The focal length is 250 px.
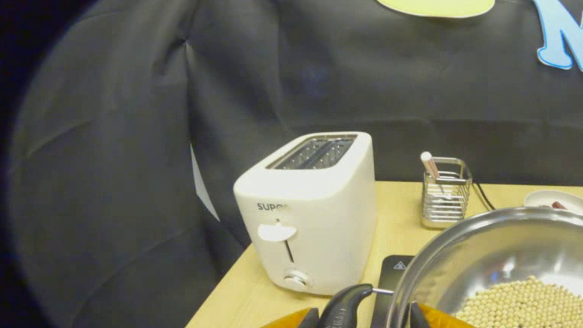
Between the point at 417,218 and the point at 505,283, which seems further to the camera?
the point at 417,218

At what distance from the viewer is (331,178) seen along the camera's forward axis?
22.7 centimetres

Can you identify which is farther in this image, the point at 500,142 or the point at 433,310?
the point at 500,142

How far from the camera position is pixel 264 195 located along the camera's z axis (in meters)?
0.220

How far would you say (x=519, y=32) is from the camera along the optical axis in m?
0.300

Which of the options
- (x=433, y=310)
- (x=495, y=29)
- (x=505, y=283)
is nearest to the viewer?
(x=433, y=310)

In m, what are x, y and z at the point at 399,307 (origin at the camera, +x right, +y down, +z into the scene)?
(0.058, 0.097, 0.109)

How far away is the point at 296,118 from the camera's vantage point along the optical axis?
600 millimetres

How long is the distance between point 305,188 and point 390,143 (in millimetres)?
399

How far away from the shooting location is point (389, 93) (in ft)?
1.629

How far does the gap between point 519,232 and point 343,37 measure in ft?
1.781

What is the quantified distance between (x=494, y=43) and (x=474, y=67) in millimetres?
100

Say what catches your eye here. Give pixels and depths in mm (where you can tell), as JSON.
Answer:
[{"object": "white toaster", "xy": [307, 224], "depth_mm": 214}, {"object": "steel pot", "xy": [556, 254], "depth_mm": 107}, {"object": "wire holder", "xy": [445, 192]}]

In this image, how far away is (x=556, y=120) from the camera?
0.318 metres

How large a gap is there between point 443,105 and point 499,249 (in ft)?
1.404

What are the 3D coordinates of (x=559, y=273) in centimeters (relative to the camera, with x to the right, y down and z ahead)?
(24.3, 11.5, 9.6)

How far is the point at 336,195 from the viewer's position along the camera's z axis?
0.209 meters

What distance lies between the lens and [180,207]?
0.600 metres
